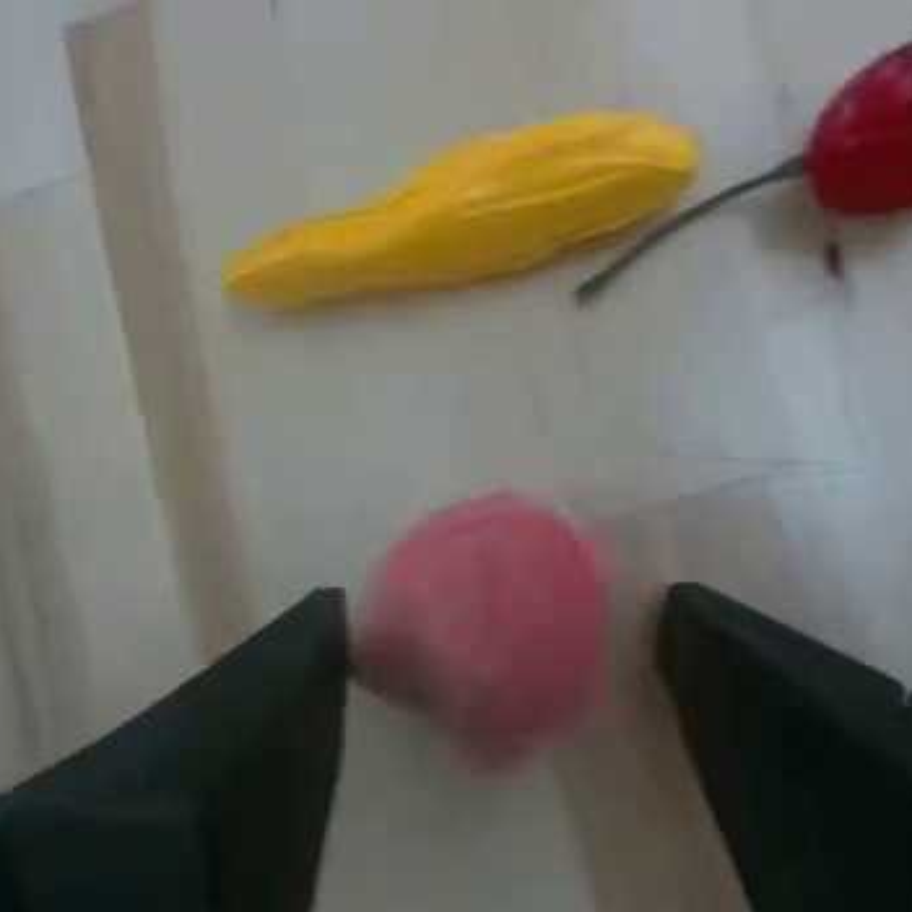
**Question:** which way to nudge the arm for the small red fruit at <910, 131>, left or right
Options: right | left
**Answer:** right

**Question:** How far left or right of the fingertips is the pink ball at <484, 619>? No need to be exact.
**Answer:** 5 mm left

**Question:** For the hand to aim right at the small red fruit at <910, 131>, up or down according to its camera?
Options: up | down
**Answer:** up

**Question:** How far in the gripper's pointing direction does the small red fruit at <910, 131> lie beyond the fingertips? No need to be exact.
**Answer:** 9 mm

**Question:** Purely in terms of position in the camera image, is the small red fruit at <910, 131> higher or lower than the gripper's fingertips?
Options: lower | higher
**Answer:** higher

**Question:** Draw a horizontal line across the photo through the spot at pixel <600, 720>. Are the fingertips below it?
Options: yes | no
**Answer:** no

